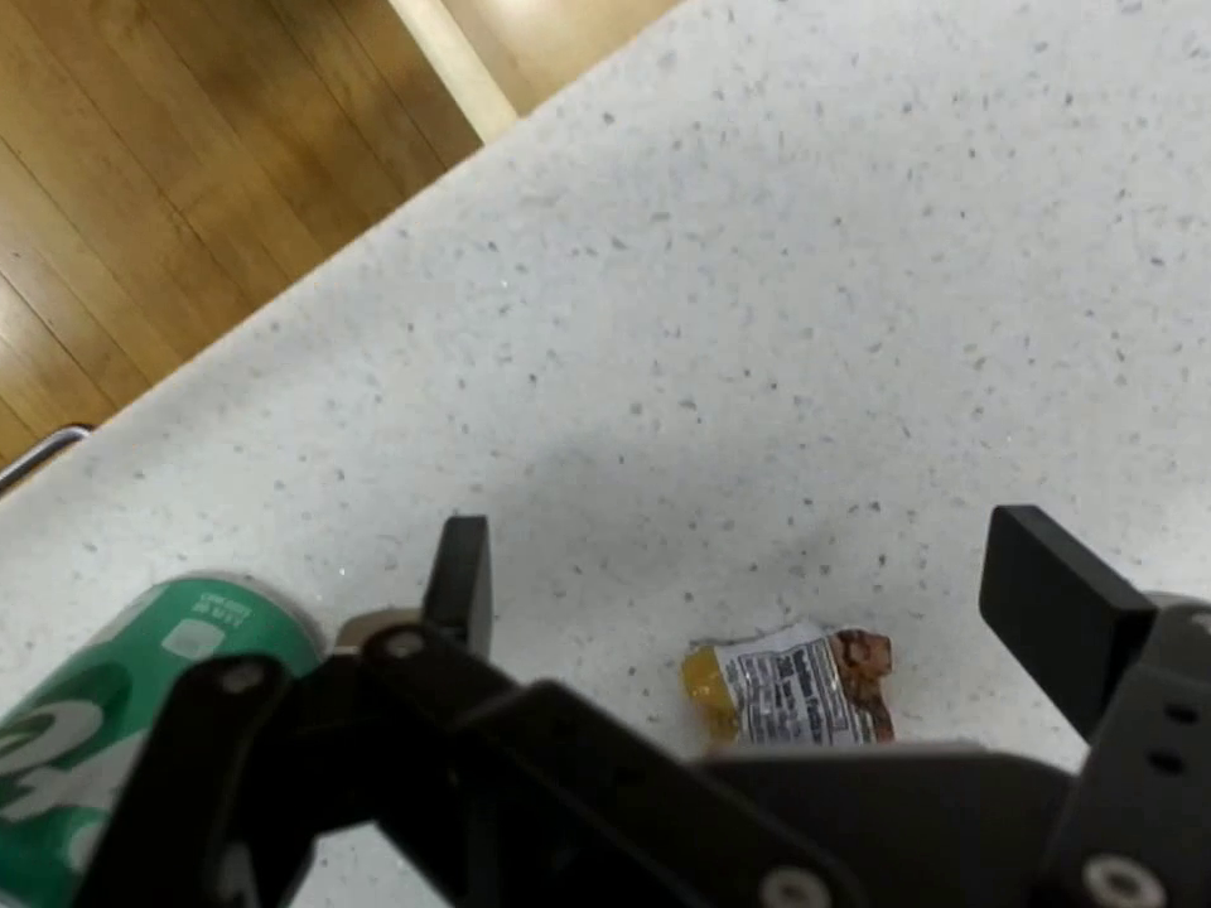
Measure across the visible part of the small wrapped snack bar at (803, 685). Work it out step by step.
Real span ≈ 4.7 cm
Endpoints: (683, 685), (881, 685)
Apparent span = 881 − 683 = 198 px
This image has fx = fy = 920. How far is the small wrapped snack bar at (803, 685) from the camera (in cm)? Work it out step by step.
Distance = focal length × real span ÷ apparent span = 920 × 4.7 ÷ 198 = 21.8 cm
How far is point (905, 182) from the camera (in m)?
0.20
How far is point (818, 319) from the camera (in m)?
0.21
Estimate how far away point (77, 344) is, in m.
1.13
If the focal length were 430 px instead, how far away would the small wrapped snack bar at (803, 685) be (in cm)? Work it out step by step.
Distance = focal length × real span ÷ apparent span = 430 × 4.7 ÷ 198 = 10.2 cm
